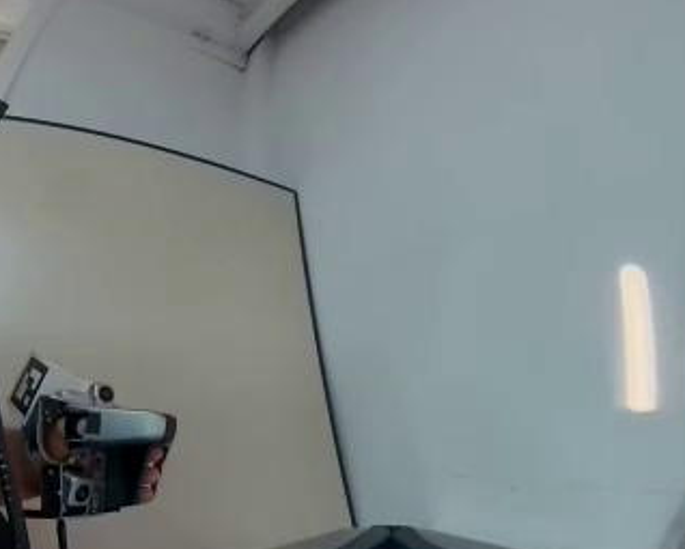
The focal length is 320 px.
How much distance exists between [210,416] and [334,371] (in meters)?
0.354

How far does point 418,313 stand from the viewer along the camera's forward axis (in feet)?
2.351

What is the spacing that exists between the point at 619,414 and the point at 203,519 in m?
0.813

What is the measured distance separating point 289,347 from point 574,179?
76.1 cm

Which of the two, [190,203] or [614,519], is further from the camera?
[190,203]

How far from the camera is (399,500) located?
64.2cm

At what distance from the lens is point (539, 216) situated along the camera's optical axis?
1.851 feet

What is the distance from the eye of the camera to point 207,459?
59.7cm

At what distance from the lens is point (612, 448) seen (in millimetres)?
369

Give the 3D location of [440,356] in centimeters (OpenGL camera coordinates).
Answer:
(20.7, -16.9, -65.5)

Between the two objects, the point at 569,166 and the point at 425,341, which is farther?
the point at 425,341

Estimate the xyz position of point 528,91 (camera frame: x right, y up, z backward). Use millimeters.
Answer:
(376, 419, -630)

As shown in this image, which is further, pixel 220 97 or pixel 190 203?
pixel 220 97

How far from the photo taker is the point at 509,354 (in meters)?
0.548

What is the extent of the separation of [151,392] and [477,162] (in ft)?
2.718

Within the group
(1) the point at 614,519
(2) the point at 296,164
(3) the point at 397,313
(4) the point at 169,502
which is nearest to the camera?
(1) the point at 614,519

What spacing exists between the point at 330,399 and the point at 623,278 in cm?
75.5

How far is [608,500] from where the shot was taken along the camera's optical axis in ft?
1.123

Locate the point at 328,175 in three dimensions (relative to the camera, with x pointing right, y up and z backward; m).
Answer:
(-0.046, 0.309, -1.054)

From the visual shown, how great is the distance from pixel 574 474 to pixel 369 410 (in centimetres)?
49.6

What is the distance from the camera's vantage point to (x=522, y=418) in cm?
49.7

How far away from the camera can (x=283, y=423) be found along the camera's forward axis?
74.8 centimetres

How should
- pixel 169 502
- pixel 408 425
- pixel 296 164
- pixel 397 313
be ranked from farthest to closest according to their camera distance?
pixel 296 164 > pixel 397 313 > pixel 408 425 > pixel 169 502
